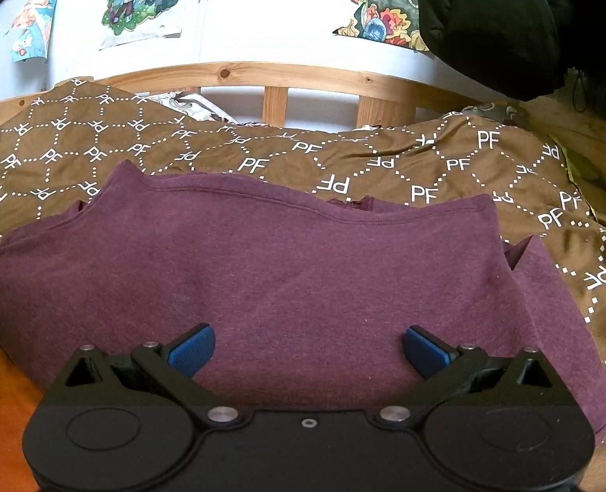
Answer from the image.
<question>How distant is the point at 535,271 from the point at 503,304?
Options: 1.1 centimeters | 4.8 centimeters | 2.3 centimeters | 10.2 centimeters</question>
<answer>4.8 centimeters</answer>
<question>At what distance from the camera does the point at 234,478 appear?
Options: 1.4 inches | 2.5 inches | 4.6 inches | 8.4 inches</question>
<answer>1.4 inches</answer>
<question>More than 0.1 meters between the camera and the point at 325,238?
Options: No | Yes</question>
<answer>Yes</answer>
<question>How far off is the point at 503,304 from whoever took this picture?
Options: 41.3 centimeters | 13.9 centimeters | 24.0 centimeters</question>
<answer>13.9 centimeters</answer>
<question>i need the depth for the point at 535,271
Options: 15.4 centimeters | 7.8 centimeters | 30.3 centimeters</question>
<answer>15.4 centimeters</answer>
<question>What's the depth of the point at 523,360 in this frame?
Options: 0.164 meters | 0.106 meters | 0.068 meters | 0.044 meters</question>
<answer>0.068 meters</answer>
